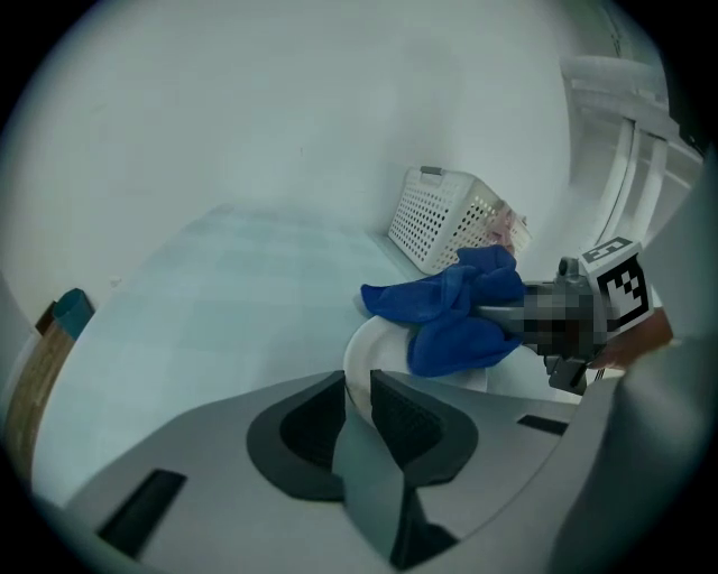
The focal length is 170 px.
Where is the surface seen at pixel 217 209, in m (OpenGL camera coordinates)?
(-0.338, 0.188, -0.312)

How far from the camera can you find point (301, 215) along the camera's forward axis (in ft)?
1.385

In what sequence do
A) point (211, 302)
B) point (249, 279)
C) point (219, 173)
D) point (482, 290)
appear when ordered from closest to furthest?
1. point (211, 302)
2. point (482, 290)
3. point (249, 279)
4. point (219, 173)

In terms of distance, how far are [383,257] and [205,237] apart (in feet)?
1.106

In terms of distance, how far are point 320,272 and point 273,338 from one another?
0.124m

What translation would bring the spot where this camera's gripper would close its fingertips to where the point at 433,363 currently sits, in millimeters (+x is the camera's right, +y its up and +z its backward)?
(62, -19, -35)

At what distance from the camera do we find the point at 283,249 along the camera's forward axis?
255 mm

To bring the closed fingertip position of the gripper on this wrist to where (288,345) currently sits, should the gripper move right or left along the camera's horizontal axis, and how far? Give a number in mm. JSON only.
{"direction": "left", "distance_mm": 67}

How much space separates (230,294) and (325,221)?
35.2 cm

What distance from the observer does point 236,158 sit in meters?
0.296

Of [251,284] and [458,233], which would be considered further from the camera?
[458,233]

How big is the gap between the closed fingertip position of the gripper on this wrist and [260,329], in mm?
99

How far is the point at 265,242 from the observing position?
25.4 centimetres

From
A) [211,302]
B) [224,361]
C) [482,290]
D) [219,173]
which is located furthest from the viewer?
[219,173]

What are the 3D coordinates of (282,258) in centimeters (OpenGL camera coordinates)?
(-11.3, 4.3, -23.5)

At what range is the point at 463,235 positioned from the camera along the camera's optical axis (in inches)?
12.12

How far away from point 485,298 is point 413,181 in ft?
1.233

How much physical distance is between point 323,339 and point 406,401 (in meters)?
0.100

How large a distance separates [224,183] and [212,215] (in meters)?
0.126

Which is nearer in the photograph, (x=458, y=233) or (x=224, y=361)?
(x=224, y=361)

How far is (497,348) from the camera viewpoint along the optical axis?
13.8cm

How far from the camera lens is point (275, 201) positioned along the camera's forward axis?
0.390 meters

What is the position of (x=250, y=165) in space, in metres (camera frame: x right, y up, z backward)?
(-0.264, 0.300, -0.318)

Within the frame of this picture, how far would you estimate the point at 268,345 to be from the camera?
0.126m

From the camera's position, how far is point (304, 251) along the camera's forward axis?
0.273m

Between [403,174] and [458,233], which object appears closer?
[458,233]

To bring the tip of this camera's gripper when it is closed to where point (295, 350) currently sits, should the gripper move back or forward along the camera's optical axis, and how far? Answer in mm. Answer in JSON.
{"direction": "forward", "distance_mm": 22}
